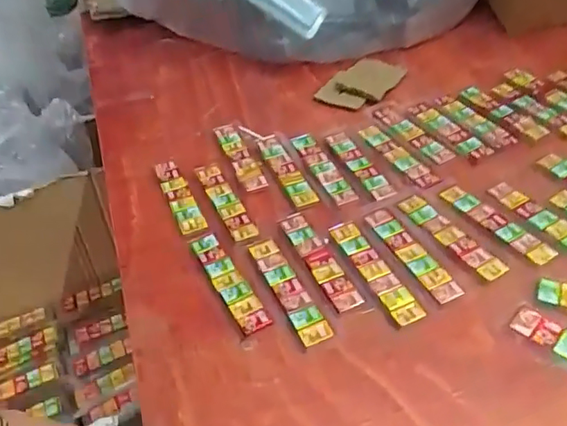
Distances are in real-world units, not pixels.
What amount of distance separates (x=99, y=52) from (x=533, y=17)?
64.6 cm

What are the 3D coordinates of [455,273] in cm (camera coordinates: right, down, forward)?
(15.0, 5.3, 48.7)

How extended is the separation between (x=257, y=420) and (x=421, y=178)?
0.999 ft

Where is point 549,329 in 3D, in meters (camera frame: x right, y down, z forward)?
(0.208, 0.091, 0.438)

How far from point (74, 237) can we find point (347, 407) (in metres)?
0.514

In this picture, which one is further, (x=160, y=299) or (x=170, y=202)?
(x=170, y=202)

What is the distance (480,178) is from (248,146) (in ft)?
0.837

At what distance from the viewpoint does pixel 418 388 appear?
41.8cm

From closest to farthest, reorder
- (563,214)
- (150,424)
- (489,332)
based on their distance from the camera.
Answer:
1. (150,424)
2. (489,332)
3. (563,214)

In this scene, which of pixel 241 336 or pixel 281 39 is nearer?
pixel 241 336

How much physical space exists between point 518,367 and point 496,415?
4.6 cm

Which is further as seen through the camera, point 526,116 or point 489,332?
point 526,116

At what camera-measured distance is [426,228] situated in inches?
20.75

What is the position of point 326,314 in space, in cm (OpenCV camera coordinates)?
(3.6, 8.5, 46.4)

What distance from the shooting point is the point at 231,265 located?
1.659 feet

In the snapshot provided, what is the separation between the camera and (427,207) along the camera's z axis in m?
0.547

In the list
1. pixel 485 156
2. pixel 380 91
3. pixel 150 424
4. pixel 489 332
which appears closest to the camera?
pixel 150 424

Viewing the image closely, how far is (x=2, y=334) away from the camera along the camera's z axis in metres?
0.785

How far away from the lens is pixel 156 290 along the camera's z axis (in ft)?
1.633

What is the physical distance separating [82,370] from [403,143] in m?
0.511

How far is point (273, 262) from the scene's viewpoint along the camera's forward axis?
50.5 cm

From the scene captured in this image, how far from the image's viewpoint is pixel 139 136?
2.253ft

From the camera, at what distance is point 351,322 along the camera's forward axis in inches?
18.00
